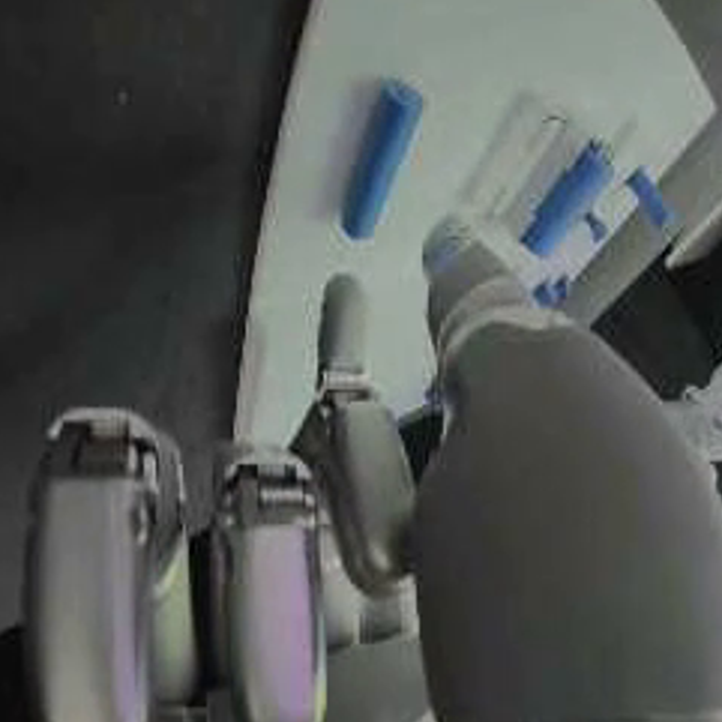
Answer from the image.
**For this image, determine the depth of the spot at <516, 16>.**
0.12 meters

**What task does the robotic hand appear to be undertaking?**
The robotic hand appears to be reaching towards objects on a white surface, possibly to pick one up.

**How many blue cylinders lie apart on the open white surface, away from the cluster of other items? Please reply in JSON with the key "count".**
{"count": 1}

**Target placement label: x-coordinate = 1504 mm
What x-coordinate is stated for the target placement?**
1504 mm

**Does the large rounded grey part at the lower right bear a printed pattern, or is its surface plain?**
The large rounded grey part has a plain surface without any printed pattern.

**Depth reading at the spot at pixel <402, 169>?**
0.16 meters

**How far is the spot at pixel <307, 151> from the spot at pixel <172, 274>?**
0.06 meters

**Does the spot at pixel <531, 61> or the spot at pixel <169, 31> sit farther from the camera?**
the spot at pixel <531, 61>

